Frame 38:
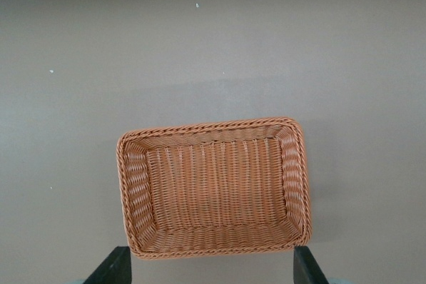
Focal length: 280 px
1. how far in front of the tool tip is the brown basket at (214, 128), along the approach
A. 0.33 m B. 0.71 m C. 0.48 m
A
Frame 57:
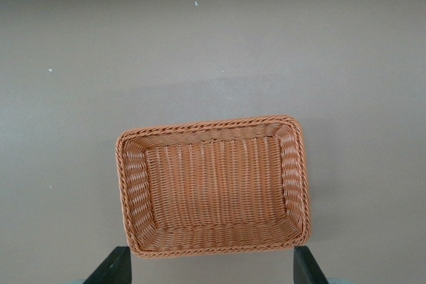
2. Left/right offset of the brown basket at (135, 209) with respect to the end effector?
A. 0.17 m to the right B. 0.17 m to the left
B
